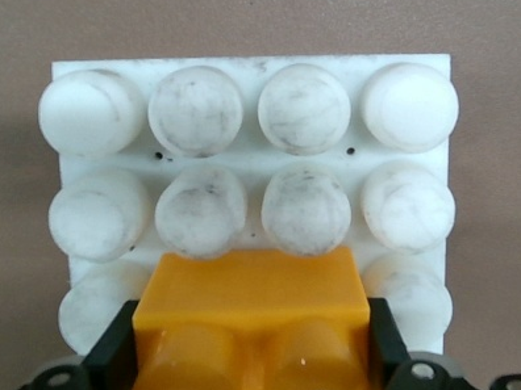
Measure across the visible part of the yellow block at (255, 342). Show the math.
True size: about 6.0 cm
Endpoints: (137, 344), (366, 341)
Size in pixels = sqrt((366 - 137)^2 + (344 - 341)^2) = 229 px
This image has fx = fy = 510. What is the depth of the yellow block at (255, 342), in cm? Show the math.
Distance from the camera = focal length * true size / size in pixels = 510 * 6.0 / 229 = 13.4 cm
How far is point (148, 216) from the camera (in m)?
0.17
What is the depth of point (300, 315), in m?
0.13
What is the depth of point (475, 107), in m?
0.17
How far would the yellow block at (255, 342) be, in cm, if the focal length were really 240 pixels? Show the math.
Distance from the camera = focal length * true size / size in pixels = 240 * 6.0 / 229 = 6.3 cm
